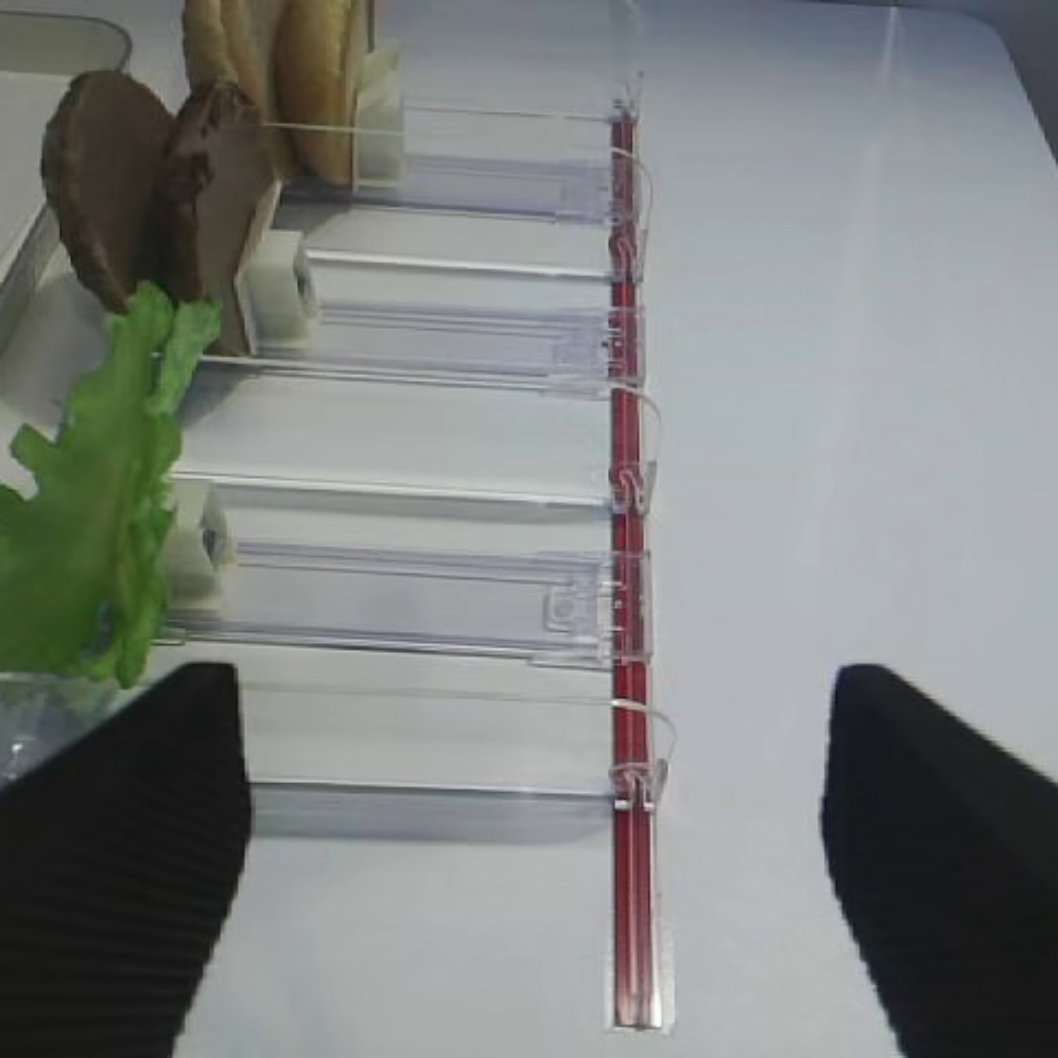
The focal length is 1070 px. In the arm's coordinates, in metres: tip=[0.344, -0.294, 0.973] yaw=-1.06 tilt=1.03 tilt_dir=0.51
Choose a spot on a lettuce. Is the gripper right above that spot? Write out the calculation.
Lettuce: pixel (65, 589)
Spot straight below the gripper: (533, 1039)
Gap right in the image ≈ -0.107 m
Gap up in the image ≈ 0.077 m
Image right, in the arm's axes = (cos(yaw), sin(yaw)) = (cos(-1.06), sin(-1.06)) = (0.489, -0.872)
Image up, in the arm's axes = (-sin(yaw), cos(yaw)) = (0.872, 0.489)
Move = gap right · image right + gap up · image up = -0.107 · (0.489, -0.872) + 0.077 · (0.872, 0.489) = (0.015, 0.131) m
New position = tip + move = (0.344, -0.294) + (0.015, 0.131) = (0.359, -0.163) m
Distance to move = √(0.015² + 0.131²) = 0.132 m
Lined up (within 0.02 m)? 0.132 ≥ 0.02, so no
